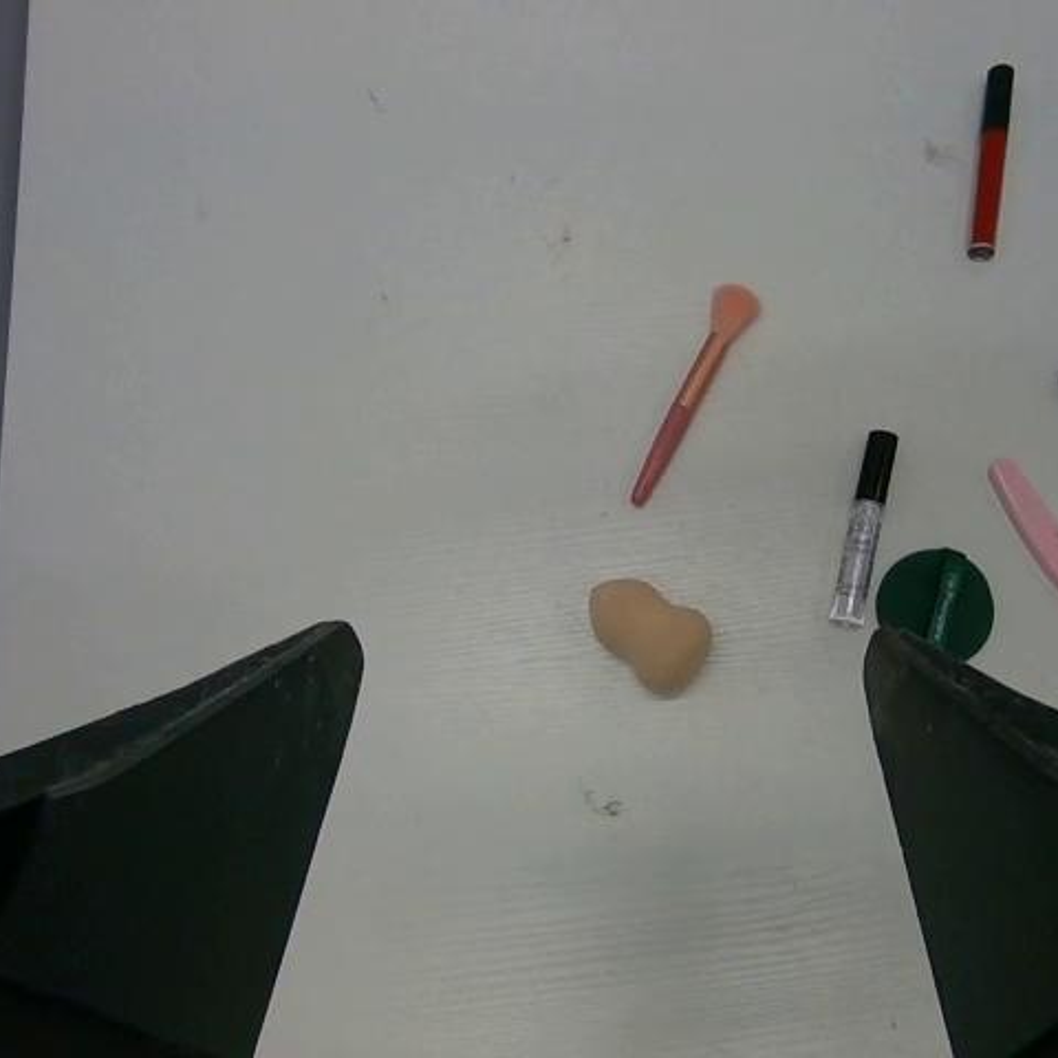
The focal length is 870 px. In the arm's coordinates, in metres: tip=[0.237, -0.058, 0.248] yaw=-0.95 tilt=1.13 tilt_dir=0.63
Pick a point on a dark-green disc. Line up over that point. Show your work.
Dark-green disc: pixel (944, 600)
Where the gripper would land: (645, 715)
Offset right in the image ≈ 0.130 m
Offset up in the image ≈ 0.049 m
Image right, in the arm's axes = (cos(yaw), sin(yaw)) = (cos(-0.95), sin(-0.95)) = (0.582, -0.813)
Image up, in the arm's axes = (-sin(yaw), cos(yaw)) = (0.813, 0.582)
Move = offset right · image right + offset up · image up = 0.130 · (0.582, -0.813) + 0.049 · (0.813, 0.582) = (0.115, -0.077) m
Goal = tip + move = (0.237, -0.058) + (0.115, -0.077) = (0.352, -0.135) m
Length of the move = √(0.115² + (-0.077)²) = 0.138 m
Lined up already (within 0.02 m)? 0.138 ≥ 0.02, so no
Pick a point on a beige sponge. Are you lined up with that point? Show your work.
Beige sponge: pixel (653, 635)
Where the gripper would land: (645, 715)
Offset right in the image ≈ 0.004 m
Offset up in the image ≈ 0.031 m
Image right, in the arm's axes = (cos(yaw), sin(yaw)) = (cos(-0.95), sin(-0.95)) = (0.582, -0.813)
Image up, in the arm's axes = (-sin(yaw), cos(yaw)) = (0.813, 0.582)
Move = offset right · image right + offset up · image up = 0.004 · (0.582, -0.813) + 0.031 · (0.813, 0.582) = (0.028, 0.015) m
Goal = tip + move = (0.237, -0.058) + (0.028, 0.015) = (0.265, -0.043) m
Length of the move = √(0.028² + 0.015²) = 0.032 m
Lined up (within 0.02 m)? 0.032 ≥ 0.02, so no
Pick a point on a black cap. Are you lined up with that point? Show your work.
Black cap: pixel (878, 466)
Where the gripper would land: (645, 715)
Offset right in the image ≈ 0.104 m
Offset up in the image ≈ 0.109 m
Image right, in the arm's axes = (cos(yaw), sin(yaw)) = (cos(-0.95), sin(-0.95)) = (0.582, -0.813)
Image up, in the arm's axes = (-sin(yaw), cos(yaw)) = (0.813, 0.582)
Move = offset right · image right + offset up · image up = 0.104 · (0.582, -0.813) + 0.109 · (0.813, 0.582) = (0.149, -0.021) m
Goal = tip + move = (0.237, -0.058) + (0.149, -0.021) = (0.386, -0.079) m
Length of the move = √(0.149² + (-0.021)²) = 0.150 m
Lined up (within 0.02 m)? 0.150 ≥ 0.02, so no
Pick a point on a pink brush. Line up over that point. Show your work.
Pink brush: pixel (693, 391)
Where the gripper would land: (645, 715)
Offset right in the image ≈ 0.021 m
Offset up in the image ≈ 0.147 m
Image right, in the arm's axes = (cos(yaw), sin(yaw)) = (cos(-0.95), sin(-0.95)) = (0.582, -0.813)
Image up, in the arm's axes = (-sin(yaw), cos(yaw)) = (0.813, 0.582)
Move = offset right · image right + offset up · image up = 0.021 · (0.582, -0.813) + 0.147 · (0.813, 0.582) = (0.132, 0.068) m
Goal = tip + move = (0.237, -0.058) + (0.132, 0.068) = (0.369, 0.010) m
Length of the move = √(0.132² + 0.068²) = 0.148 m
Lined up already (within 0.02 m)? 0.148 ≥ 0.02, so no
